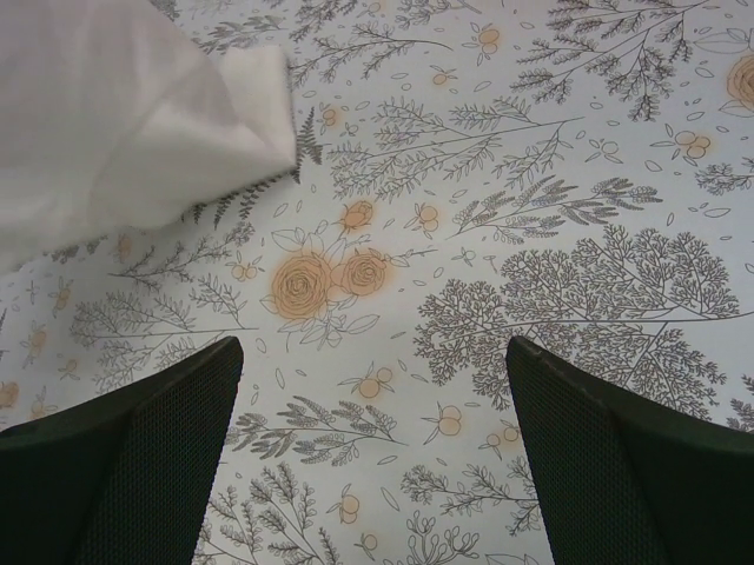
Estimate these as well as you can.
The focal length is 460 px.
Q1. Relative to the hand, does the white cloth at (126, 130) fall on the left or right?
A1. left

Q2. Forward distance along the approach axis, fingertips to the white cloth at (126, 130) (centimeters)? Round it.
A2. 13 centimeters

